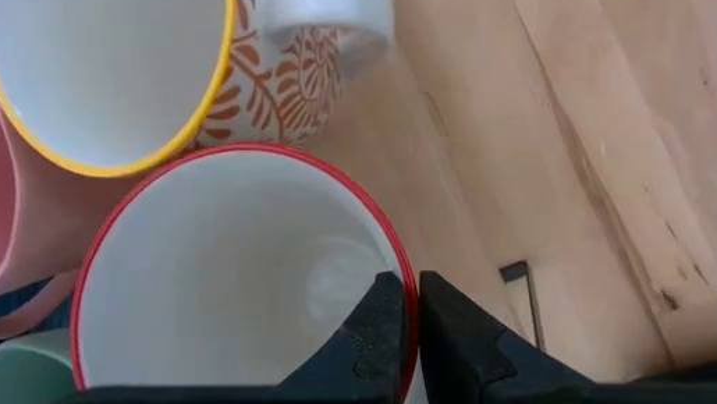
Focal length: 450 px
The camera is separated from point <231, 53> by 0.10 meters.
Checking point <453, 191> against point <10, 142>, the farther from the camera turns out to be point <453, 191>.
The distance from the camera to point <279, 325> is 0.15 meters.
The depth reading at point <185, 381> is 0.13 meters.
